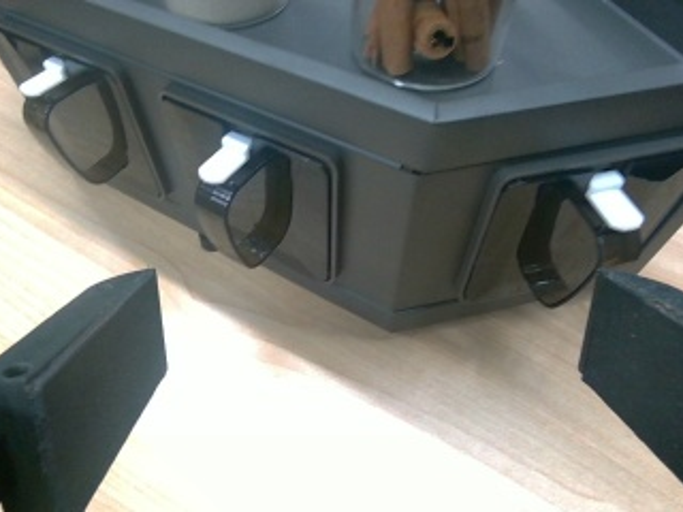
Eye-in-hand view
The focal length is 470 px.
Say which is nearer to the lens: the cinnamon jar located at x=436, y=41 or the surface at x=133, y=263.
Closer: the cinnamon jar located at x=436, y=41
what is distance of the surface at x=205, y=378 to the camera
It's 20 cm away.
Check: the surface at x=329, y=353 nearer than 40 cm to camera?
yep
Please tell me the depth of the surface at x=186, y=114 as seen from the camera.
Maybe 17 cm.
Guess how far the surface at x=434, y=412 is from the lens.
19 cm.
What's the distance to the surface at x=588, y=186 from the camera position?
The depth is 15 cm.
